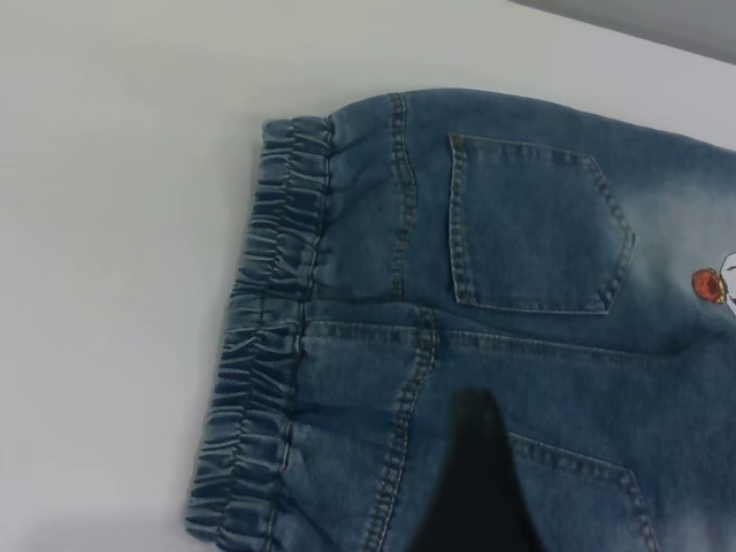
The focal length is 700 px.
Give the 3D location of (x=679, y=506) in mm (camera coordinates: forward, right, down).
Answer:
(417, 178, 130)

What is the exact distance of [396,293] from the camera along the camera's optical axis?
406 millimetres

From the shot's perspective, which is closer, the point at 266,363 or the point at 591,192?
the point at 266,363

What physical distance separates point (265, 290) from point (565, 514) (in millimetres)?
211

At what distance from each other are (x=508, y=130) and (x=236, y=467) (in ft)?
0.932

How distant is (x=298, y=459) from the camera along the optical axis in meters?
0.363

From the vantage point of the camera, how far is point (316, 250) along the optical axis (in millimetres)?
404

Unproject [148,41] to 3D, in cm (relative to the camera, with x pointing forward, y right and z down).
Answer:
(44.0, -14.0, -15.1)

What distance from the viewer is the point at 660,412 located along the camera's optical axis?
430 mm

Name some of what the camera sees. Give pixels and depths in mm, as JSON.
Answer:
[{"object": "waistband", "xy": [270, 345], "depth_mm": 376}]

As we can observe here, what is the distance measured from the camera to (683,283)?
481 mm

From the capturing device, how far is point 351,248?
40.9 centimetres

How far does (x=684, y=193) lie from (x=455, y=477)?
18.67 inches

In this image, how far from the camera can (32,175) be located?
15.37 inches

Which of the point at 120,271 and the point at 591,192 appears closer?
the point at 120,271

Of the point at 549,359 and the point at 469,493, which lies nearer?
the point at 469,493

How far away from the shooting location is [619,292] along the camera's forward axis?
1.523 ft

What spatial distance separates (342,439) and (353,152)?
0.173m
